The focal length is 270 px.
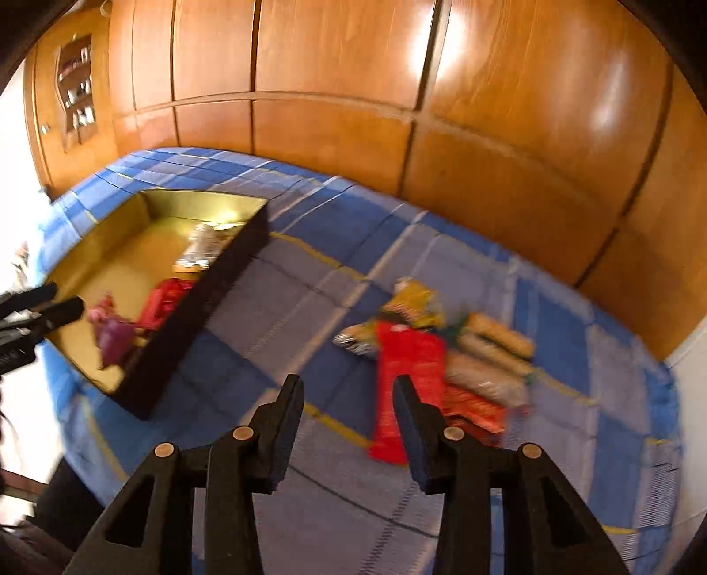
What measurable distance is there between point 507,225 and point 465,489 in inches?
18.24

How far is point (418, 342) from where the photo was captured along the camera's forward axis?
0.749 ft

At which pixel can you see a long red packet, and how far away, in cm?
(414, 360), 21.8 cm

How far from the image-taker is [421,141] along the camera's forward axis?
1.254ft

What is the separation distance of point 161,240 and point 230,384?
0.860 feet

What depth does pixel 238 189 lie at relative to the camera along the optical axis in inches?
16.49

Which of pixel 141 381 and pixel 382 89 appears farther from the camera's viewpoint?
pixel 382 89

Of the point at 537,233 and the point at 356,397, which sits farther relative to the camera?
the point at 537,233

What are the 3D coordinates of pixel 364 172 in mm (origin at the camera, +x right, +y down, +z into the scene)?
(31, -260, 472)

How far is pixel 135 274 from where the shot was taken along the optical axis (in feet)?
0.904

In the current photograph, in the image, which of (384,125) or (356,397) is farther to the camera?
(384,125)

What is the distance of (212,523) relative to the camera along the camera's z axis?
4.0 cm

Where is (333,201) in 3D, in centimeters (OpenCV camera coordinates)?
(-2.3, -17.0, 40.8)

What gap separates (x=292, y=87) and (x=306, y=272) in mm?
417

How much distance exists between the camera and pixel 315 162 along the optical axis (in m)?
0.505

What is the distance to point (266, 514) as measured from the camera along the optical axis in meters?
0.146

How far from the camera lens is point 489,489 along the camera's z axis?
50mm
